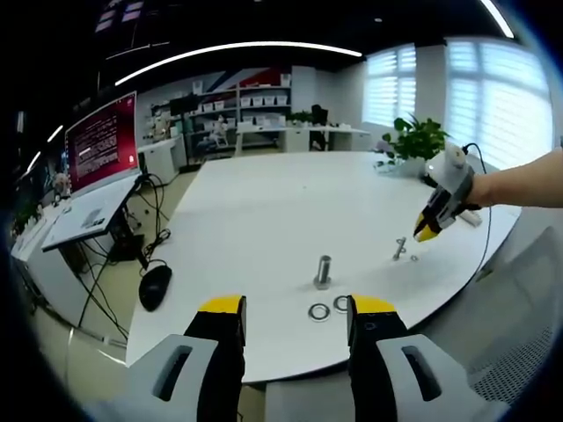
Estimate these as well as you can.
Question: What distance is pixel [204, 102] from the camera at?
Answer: About 14.3 feet.

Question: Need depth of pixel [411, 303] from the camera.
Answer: 0.9 feet from the camera.

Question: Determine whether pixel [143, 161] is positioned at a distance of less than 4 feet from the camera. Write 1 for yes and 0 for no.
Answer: 0

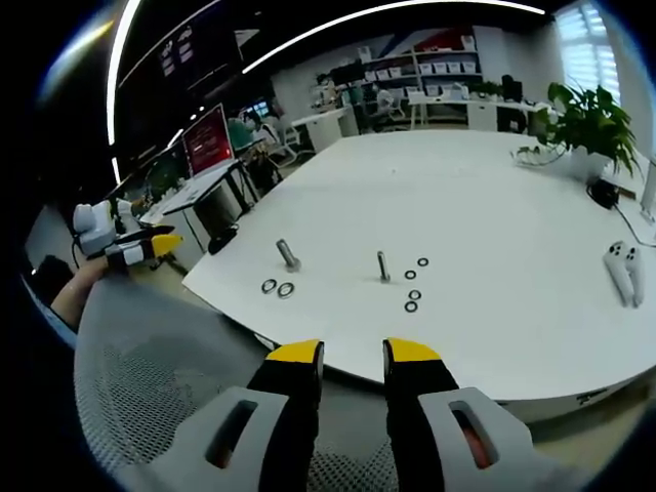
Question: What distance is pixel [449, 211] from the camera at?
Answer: About 1.4 feet.

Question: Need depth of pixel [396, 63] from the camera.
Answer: 12.4 feet from the camera.

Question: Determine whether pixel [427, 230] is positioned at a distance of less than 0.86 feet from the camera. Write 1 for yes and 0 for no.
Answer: 0

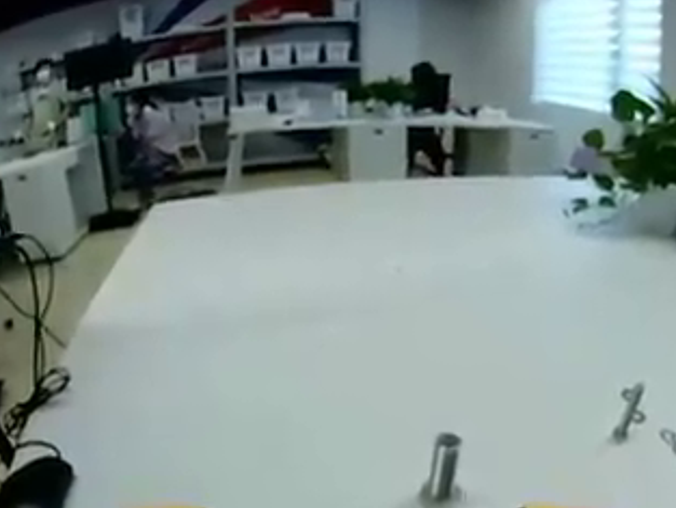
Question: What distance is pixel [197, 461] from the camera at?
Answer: About 1.2 feet.

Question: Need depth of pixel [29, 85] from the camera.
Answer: 14.9 feet from the camera.

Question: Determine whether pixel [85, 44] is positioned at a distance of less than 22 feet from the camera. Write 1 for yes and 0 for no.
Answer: 1

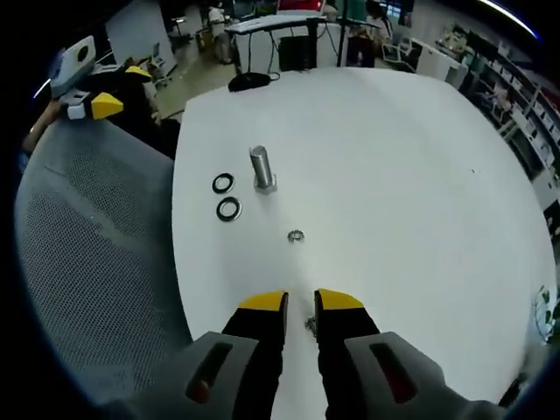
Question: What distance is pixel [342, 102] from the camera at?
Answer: About 1.2 feet.

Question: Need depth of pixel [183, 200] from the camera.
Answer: 0.8 feet from the camera.

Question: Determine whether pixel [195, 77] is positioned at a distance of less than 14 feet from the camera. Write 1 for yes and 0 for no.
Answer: 1

